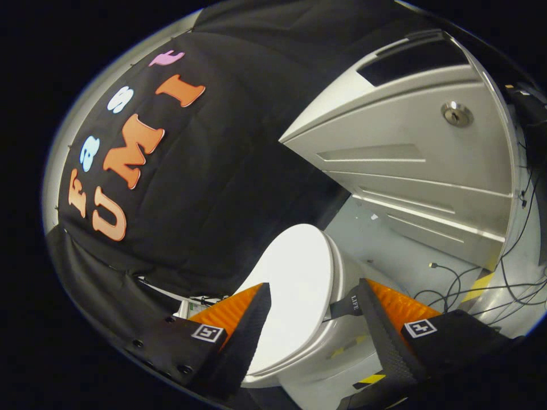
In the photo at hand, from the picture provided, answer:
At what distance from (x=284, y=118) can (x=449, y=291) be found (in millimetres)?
1026

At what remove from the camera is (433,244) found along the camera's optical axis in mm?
296

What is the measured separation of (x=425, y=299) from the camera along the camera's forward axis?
0.938 feet

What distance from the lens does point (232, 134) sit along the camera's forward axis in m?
0.807

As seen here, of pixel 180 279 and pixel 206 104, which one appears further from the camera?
pixel 180 279

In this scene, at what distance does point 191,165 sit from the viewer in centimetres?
81.7

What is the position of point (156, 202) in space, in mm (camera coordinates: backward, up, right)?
(-832, 19, -639)

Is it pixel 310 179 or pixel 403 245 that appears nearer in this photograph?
pixel 403 245

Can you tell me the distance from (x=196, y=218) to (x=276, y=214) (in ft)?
1.469

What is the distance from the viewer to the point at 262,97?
75.6 centimetres

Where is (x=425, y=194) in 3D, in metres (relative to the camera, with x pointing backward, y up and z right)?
(-0.179, 0.018, 0.196)

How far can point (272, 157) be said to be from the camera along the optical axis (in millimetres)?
895

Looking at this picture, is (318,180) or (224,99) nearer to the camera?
(224,99)

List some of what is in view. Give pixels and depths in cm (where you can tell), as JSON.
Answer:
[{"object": "pale floor", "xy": [400, 250], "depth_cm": 45.9}, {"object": "round lock", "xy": [456, 113]}]

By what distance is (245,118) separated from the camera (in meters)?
0.789

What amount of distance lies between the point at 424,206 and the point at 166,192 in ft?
3.309

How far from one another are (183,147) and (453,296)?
1179 millimetres

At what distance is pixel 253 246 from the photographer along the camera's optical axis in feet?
3.564
